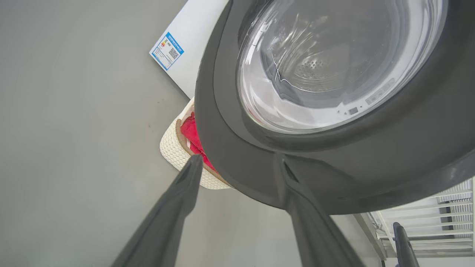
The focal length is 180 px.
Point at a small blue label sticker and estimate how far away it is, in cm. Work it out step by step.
Position in the image: (167, 52)
Endpoints: (158, 43), (176, 59)
Span in pixels = sqrt((176 - 158)**2 + (59 - 43)**2) = 24 px
Real span ~ 7.4 cm
Distance from the camera = focal length * real span / span in pixels = 180 * 7.4 / 24 = 55.5 cm
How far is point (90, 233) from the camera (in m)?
0.359
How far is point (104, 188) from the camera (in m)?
0.399
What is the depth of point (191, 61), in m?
0.560
